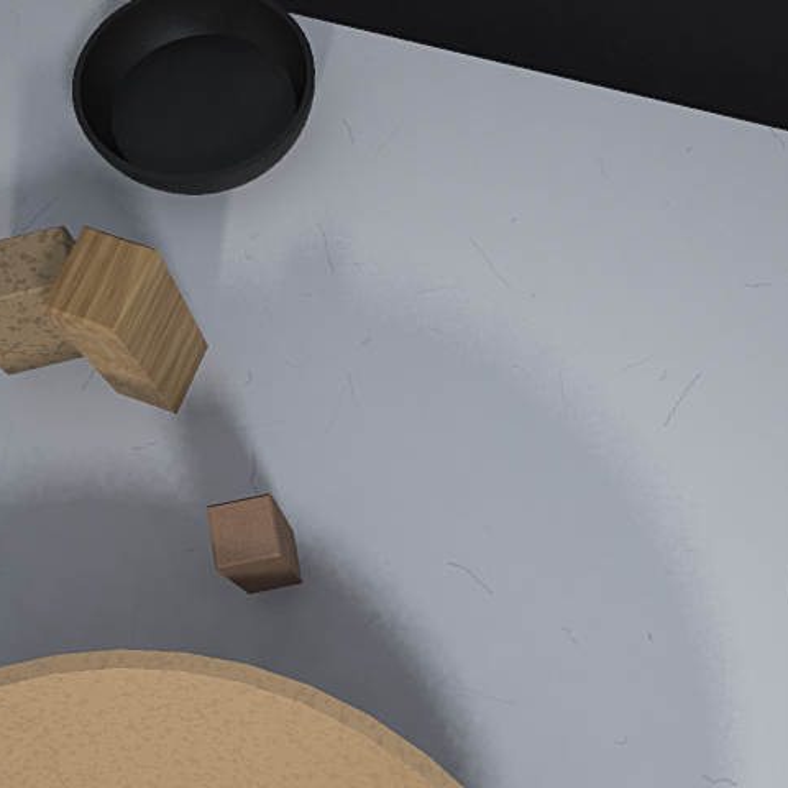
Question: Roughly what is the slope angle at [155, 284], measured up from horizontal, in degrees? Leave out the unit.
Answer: 90

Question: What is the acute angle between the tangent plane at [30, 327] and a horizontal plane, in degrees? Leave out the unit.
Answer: 90

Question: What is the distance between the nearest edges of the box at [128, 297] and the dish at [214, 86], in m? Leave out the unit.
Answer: 0.048

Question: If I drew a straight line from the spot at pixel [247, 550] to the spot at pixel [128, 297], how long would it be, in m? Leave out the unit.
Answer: 0.079

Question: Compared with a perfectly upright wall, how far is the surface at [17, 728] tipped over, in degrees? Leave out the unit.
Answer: 35

